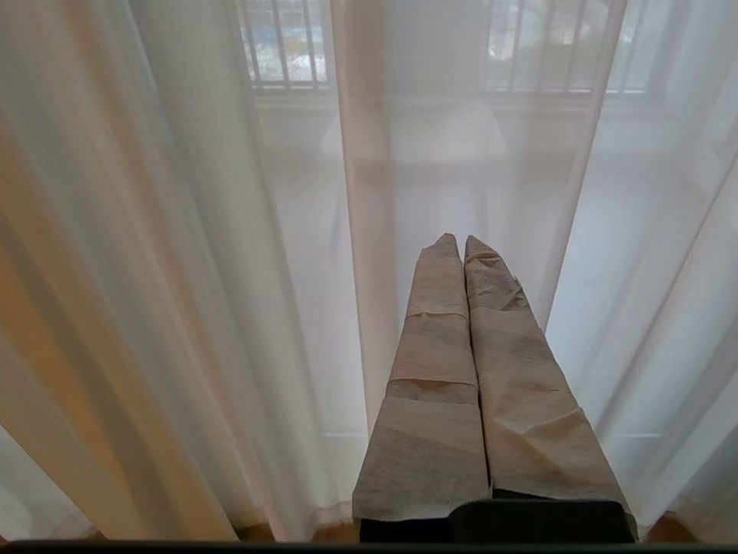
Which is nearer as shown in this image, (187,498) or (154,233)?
(154,233)

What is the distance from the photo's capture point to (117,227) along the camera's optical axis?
611 millimetres

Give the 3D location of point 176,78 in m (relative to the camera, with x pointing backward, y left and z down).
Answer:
(-0.521, 0.190, -0.198)

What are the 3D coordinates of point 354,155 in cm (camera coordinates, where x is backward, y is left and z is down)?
(-56.5, 1.5, -13.5)

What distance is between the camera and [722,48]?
0.474 m

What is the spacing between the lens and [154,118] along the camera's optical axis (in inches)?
21.59

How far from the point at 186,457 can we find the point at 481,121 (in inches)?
26.68

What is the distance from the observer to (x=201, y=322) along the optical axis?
707 millimetres

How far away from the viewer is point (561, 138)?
1.801ft

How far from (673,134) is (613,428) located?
0.581 metres

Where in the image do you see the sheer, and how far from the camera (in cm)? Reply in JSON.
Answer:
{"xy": [233, 270], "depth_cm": 66.2}

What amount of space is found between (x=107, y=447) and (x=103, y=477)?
8.0cm

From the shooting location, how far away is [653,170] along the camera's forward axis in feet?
1.845

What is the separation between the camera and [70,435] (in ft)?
2.341

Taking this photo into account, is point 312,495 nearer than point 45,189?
No

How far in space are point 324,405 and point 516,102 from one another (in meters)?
0.566

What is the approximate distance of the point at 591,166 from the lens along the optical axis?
568 millimetres
